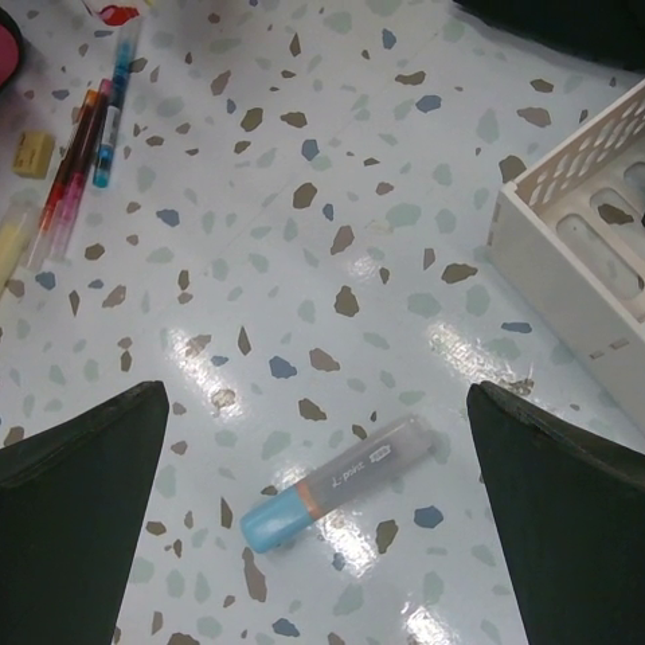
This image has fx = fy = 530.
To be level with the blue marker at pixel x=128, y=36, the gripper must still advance 14 inches.
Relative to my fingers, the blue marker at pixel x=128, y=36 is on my left.
